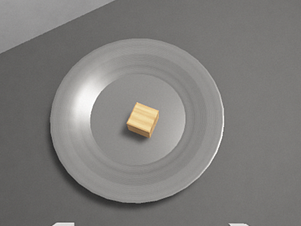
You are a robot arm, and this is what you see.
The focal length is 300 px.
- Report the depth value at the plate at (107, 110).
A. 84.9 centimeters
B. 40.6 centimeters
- B. 40.6 centimeters
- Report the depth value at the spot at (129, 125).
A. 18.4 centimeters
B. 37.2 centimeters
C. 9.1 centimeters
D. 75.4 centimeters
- B. 37.2 centimeters
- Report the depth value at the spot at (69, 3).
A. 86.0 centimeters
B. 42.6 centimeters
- A. 86.0 centimeters
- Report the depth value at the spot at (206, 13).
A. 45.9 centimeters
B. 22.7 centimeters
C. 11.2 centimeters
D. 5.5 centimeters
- A. 45.9 centimeters
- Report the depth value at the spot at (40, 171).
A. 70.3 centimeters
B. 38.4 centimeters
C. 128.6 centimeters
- B. 38.4 centimeters
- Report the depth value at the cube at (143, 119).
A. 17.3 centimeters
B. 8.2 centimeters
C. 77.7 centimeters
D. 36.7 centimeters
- D. 36.7 centimeters
